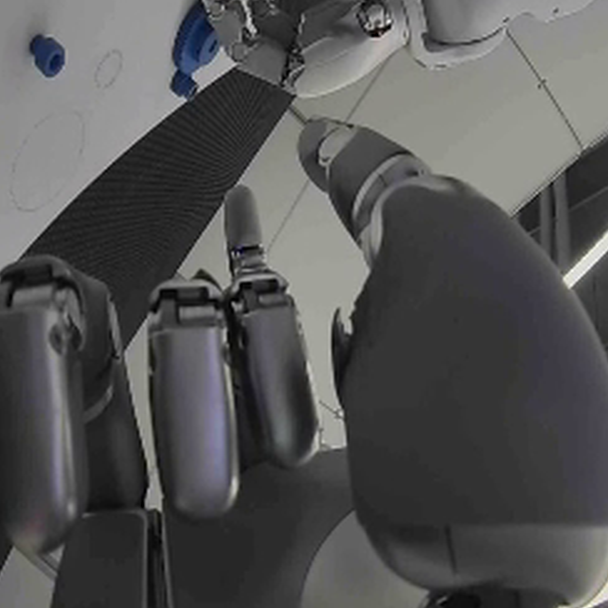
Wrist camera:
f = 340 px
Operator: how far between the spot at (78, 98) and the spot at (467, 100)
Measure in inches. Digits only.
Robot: 57.7
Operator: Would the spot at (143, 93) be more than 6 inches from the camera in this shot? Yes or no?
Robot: Yes.
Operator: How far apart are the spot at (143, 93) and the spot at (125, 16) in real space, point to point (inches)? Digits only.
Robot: 3.3
